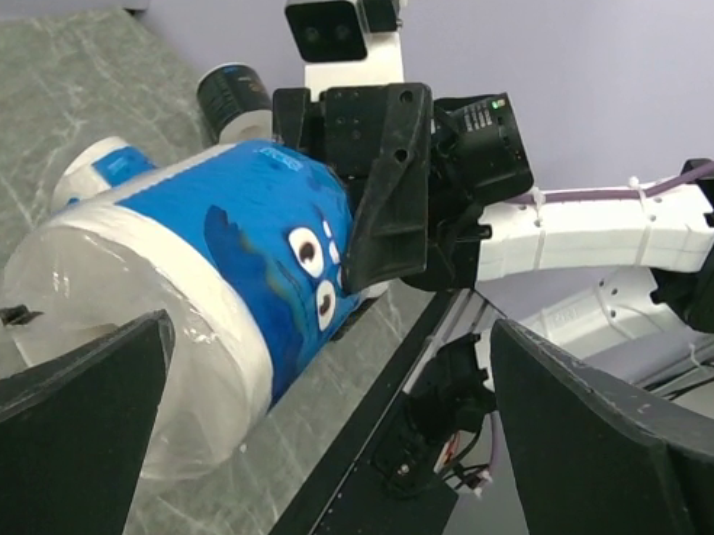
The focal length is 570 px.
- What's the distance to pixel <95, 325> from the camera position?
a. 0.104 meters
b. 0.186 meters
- b. 0.186 meters
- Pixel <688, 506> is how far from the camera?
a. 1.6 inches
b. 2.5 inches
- b. 2.5 inches
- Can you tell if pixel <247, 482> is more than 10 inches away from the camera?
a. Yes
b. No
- a. Yes
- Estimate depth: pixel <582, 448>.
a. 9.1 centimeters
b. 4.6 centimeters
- a. 9.1 centimeters
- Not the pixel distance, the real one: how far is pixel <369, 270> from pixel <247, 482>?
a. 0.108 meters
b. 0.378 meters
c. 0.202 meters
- b. 0.378 meters
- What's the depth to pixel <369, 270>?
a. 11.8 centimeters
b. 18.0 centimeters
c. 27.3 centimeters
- c. 27.3 centimeters
